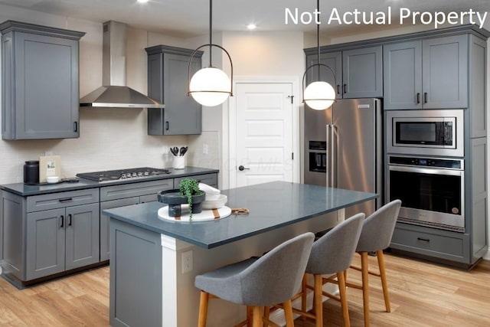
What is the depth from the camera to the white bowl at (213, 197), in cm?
288.8
